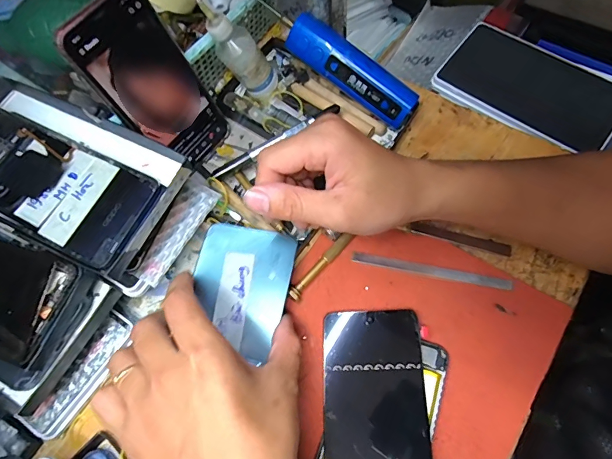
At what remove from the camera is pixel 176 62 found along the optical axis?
0.346 meters

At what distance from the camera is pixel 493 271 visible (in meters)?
0.336

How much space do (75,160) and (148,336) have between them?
6.08 inches

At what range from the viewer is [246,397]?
23.2 centimetres

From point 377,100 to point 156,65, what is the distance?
190 millimetres

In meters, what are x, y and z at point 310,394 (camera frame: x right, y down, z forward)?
(0.003, 0.123, 0.306)

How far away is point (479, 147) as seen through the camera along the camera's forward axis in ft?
1.271

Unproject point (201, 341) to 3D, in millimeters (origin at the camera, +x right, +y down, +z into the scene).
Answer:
(-60, 64, 240)

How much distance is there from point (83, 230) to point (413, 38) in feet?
1.477

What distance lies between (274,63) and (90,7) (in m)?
0.196

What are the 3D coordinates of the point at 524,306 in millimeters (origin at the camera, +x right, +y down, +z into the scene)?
(172, 61, 321)

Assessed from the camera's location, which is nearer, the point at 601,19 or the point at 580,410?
the point at 580,410

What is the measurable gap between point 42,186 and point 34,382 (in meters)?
0.142

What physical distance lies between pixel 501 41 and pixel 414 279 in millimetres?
299

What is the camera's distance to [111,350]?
0.327 metres

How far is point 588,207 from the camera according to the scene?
0.288 meters

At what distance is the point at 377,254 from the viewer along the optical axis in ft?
1.146

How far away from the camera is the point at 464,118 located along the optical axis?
403mm

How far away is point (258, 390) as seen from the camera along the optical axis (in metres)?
0.243

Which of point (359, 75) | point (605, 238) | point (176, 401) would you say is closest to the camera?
point (176, 401)

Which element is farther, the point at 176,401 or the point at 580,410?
the point at 580,410

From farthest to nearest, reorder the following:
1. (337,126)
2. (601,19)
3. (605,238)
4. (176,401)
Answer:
(601,19)
(605,238)
(337,126)
(176,401)

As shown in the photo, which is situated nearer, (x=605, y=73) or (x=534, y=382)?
(x=534, y=382)
